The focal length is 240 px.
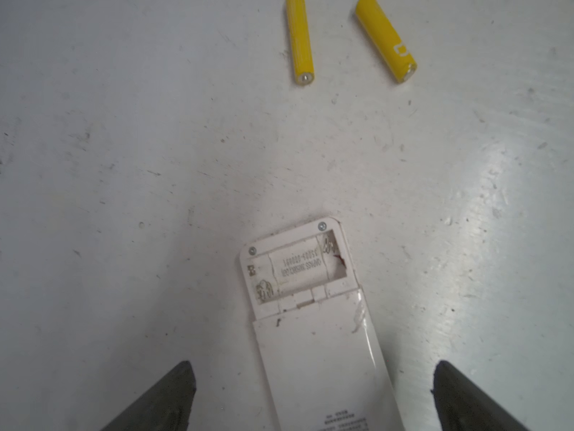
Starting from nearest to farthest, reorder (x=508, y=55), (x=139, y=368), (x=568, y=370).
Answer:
1. (x=568, y=370)
2. (x=508, y=55)
3. (x=139, y=368)

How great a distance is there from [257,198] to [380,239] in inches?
2.69

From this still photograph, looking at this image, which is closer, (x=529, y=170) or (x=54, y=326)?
(x=529, y=170)

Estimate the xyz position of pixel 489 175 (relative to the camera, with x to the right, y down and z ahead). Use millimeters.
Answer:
(98, -18, 111)

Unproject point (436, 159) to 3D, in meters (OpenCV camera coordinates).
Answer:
(0.075, -0.026, 0.117)

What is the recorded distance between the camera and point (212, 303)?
137mm

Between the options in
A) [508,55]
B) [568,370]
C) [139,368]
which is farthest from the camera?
[139,368]

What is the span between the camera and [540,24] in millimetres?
113

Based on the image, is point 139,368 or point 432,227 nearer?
point 432,227

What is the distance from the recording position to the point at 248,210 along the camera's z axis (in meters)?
0.137

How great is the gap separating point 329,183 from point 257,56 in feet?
0.265

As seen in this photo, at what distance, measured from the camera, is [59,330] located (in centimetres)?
16.0

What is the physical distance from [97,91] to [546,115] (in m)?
0.251

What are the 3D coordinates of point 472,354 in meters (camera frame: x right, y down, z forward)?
(0.088, 0.062, 0.104)

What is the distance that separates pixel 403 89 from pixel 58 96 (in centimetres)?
21.5

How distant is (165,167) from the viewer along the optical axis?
15.3 centimetres

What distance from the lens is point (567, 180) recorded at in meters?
0.103

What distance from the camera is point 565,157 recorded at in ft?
0.342

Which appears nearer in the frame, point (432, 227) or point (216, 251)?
point (432, 227)

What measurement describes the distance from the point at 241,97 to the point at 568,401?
0.215 meters

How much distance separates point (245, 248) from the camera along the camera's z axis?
5.18 inches

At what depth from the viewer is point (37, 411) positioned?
0.517ft

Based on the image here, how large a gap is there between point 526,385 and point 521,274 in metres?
0.048
